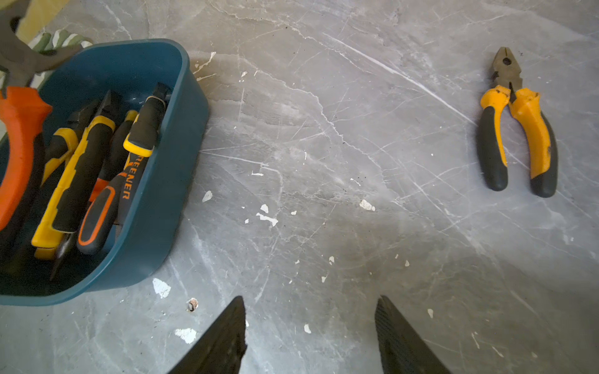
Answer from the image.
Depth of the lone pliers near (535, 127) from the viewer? 20.1 centimetres
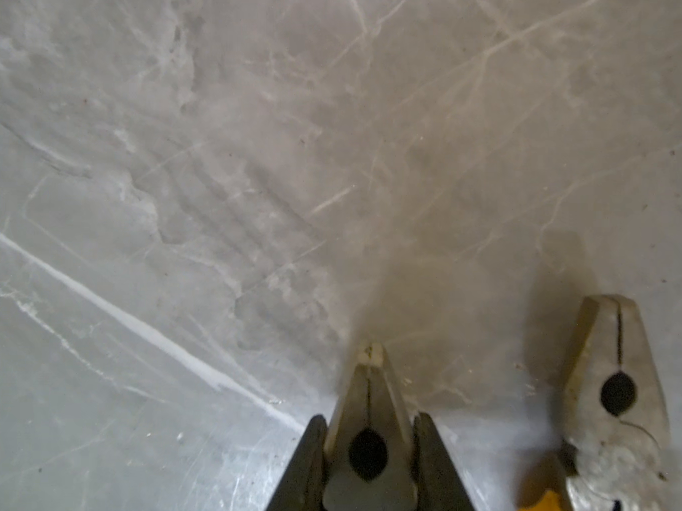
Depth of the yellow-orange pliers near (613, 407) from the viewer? 8.4 centimetres
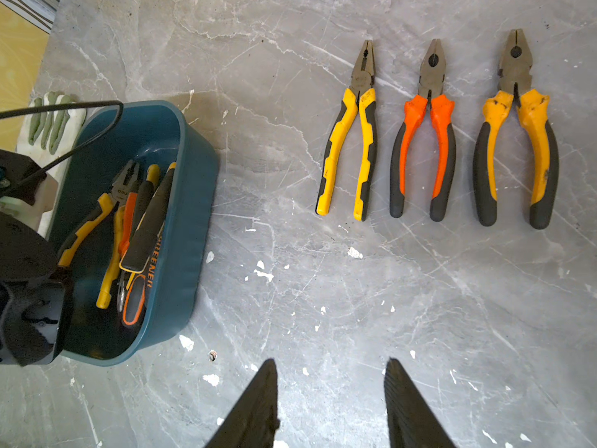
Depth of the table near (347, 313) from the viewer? 23.8 centimetres
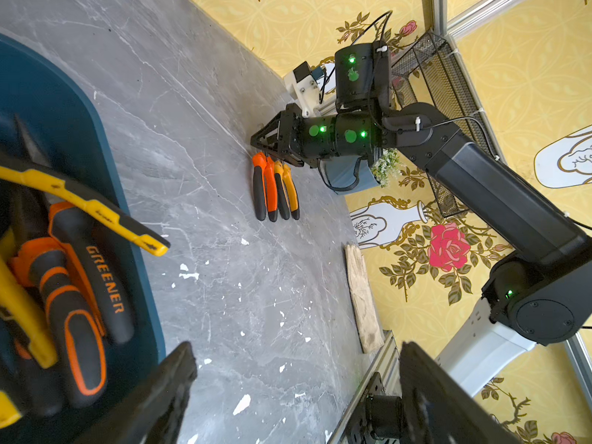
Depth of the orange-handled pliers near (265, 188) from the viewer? 41.5 centimetres
